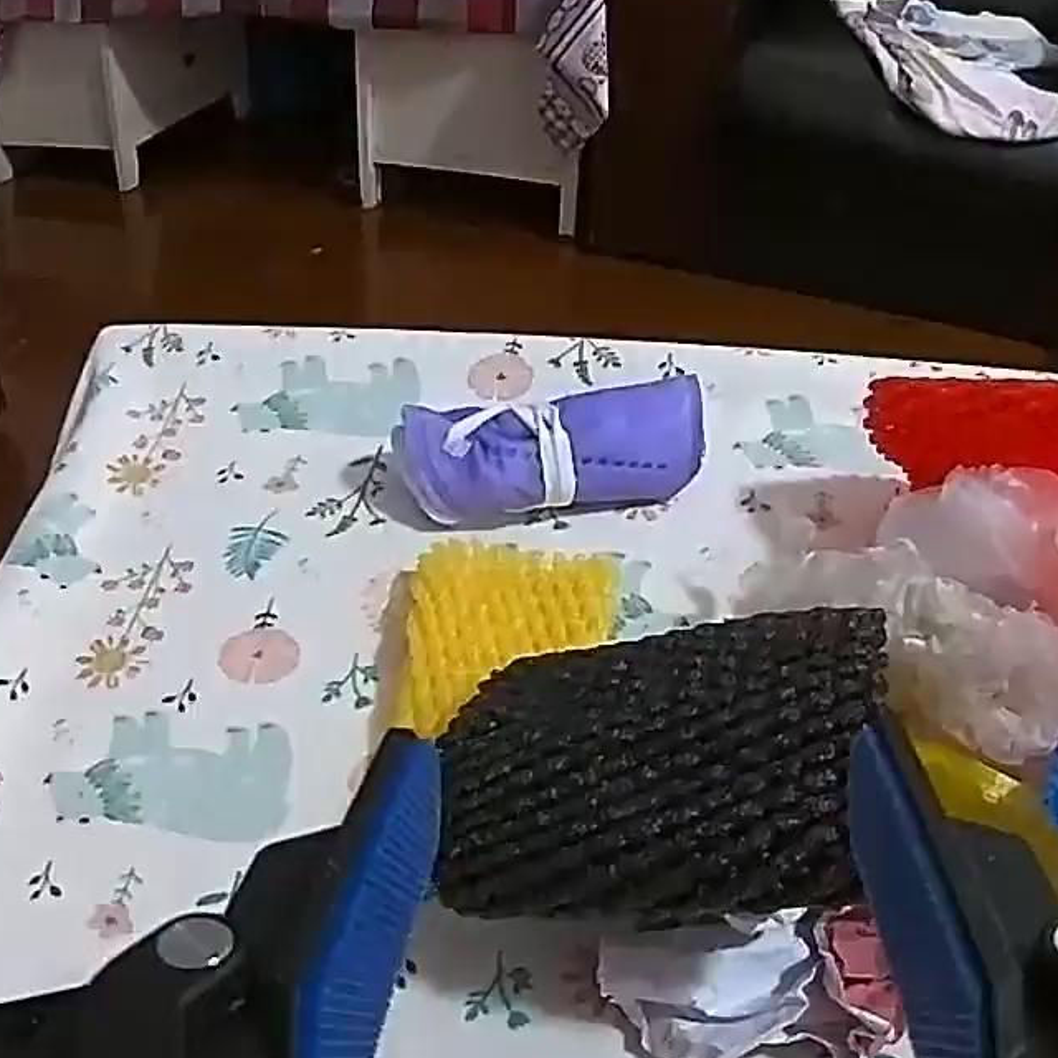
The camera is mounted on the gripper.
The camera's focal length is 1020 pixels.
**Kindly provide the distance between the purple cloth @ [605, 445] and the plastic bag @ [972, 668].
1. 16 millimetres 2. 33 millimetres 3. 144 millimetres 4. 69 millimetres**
3.

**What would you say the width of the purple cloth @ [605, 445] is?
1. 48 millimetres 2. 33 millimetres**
2.

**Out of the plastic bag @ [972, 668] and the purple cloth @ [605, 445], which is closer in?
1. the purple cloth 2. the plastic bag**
2.

